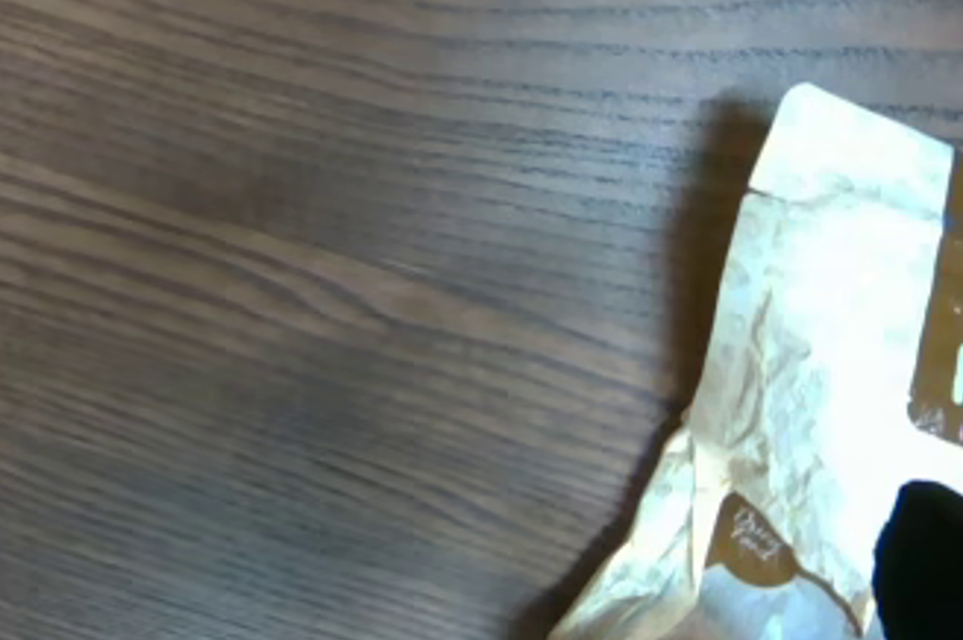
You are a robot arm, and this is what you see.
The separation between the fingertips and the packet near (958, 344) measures 16.0 centimetres.
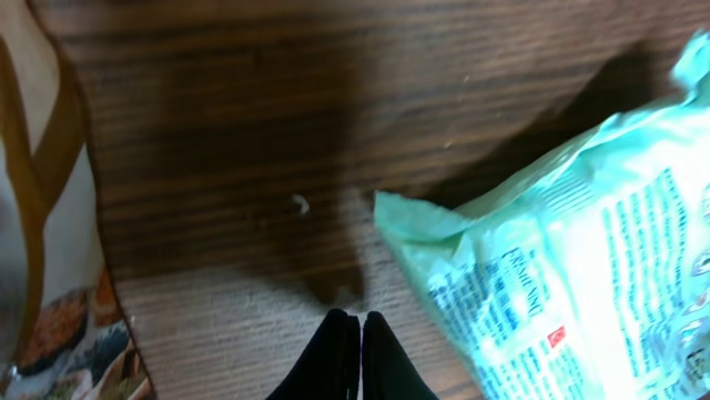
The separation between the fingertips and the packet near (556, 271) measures 5.1 centimetres.
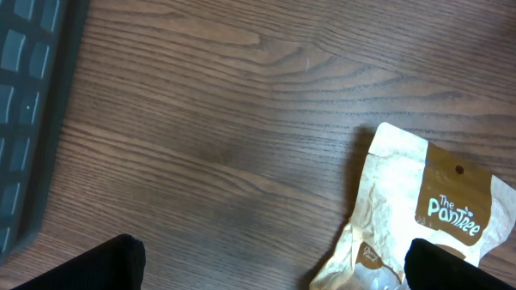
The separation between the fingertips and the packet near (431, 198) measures 16.1 centimetres.
